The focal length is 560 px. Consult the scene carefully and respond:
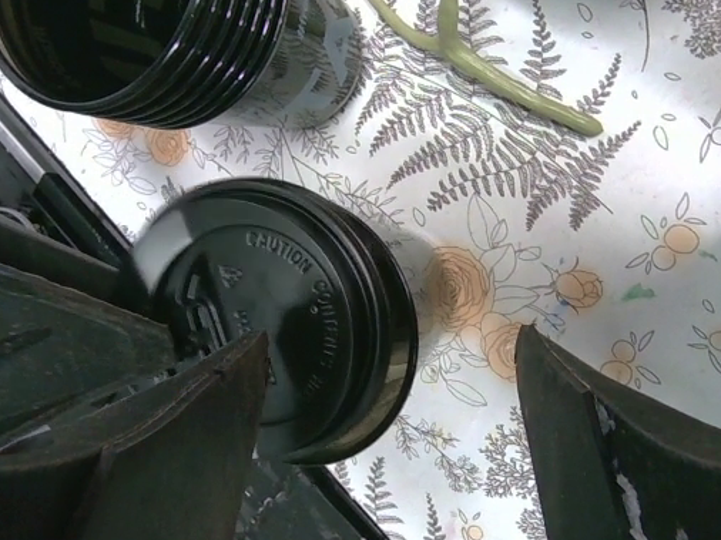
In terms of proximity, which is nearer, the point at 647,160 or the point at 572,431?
the point at 572,431

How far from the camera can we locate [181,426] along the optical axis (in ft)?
0.305

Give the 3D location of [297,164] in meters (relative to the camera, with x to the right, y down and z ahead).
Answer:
(-0.031, -0.052, 0.281)

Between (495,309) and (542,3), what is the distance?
131 millimetres

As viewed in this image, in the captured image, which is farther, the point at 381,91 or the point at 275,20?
the point at 381,91

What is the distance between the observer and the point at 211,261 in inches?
6.53

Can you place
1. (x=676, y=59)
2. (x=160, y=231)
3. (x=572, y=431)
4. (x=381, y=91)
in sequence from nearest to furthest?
(x=572, y=431) < (x=160, y=231) < (x=676, y=59) < (x=381, y=91)

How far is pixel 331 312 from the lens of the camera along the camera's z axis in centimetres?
15.1

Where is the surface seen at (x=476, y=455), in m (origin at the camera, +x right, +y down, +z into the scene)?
(0.054, 0.086, 0.256)

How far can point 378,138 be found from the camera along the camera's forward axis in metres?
0.262

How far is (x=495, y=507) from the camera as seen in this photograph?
255 millimetres

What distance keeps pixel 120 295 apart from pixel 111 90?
0.070 metres

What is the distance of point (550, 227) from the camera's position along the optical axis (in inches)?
9.20

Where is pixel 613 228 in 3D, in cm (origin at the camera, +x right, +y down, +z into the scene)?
(10.4, -1.7, 22.4)

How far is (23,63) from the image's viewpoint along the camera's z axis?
175 millimetres

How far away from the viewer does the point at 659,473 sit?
0.221 feet

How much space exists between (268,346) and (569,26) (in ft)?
0.580

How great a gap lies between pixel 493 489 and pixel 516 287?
95 millimetres

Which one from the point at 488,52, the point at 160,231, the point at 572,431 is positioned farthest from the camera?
the point at 488,52

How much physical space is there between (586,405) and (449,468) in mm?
183

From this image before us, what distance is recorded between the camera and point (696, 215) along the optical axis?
211mm

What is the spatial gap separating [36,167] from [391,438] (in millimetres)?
271
